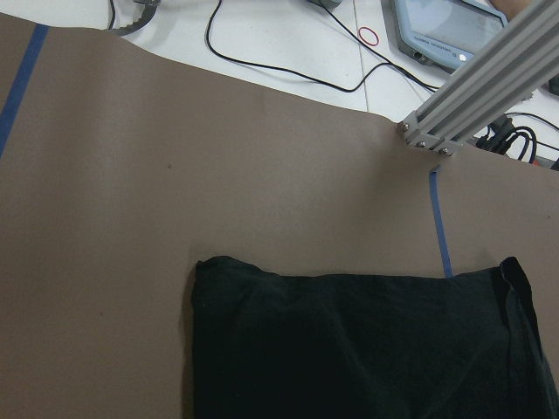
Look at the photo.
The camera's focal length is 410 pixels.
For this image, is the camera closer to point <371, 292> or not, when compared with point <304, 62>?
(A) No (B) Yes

(B) Yes

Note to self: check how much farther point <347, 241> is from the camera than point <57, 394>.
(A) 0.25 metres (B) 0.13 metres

(B) 0.13 metres

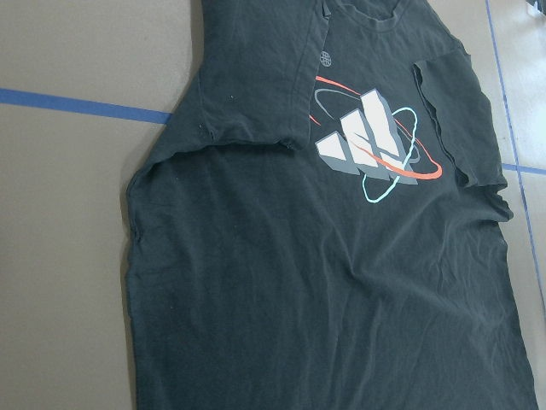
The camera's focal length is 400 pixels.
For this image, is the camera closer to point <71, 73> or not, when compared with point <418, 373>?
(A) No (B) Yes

(B) Yes

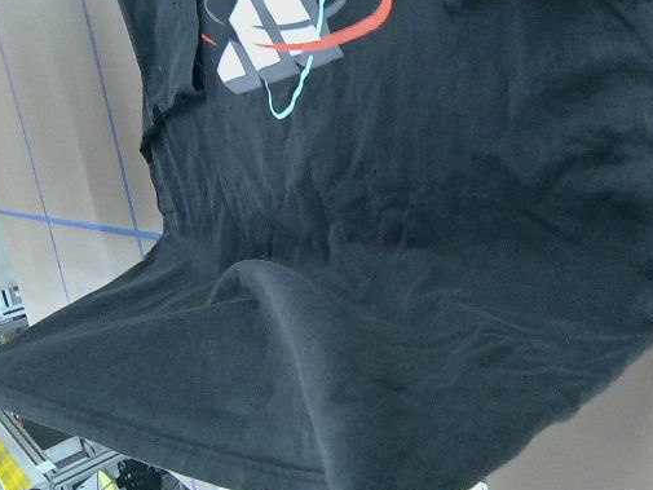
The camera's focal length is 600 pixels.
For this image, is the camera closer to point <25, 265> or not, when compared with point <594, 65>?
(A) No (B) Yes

(A) No

